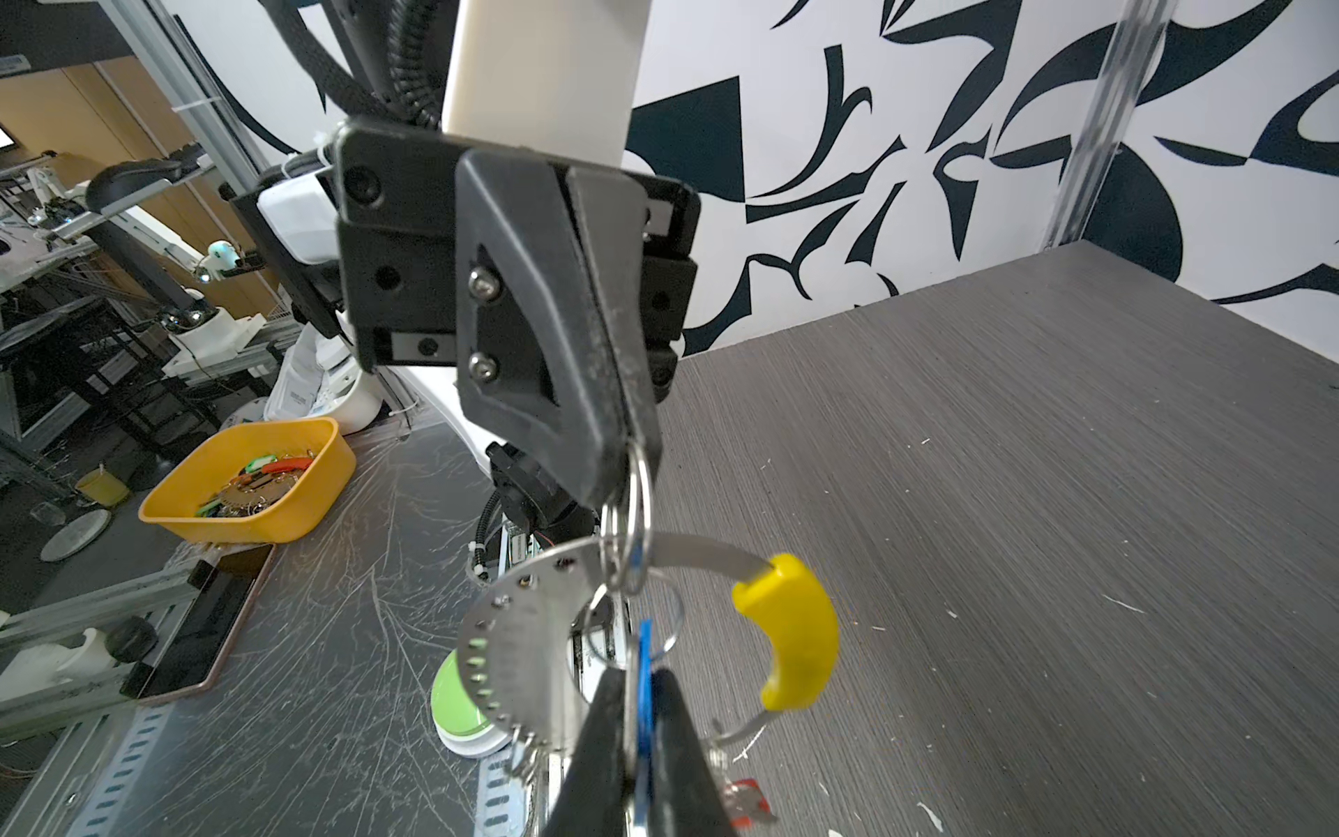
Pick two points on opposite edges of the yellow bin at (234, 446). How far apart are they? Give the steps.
Actual span ≈ 25.7 cm
Opposite edges: (151, 491), (351, 476)
Apparent span = sqrt((351 - 151)^2 + (491 - 476)^2) = 201 px
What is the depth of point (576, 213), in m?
0.108
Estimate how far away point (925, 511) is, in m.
0.436
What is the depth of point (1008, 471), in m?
0.445
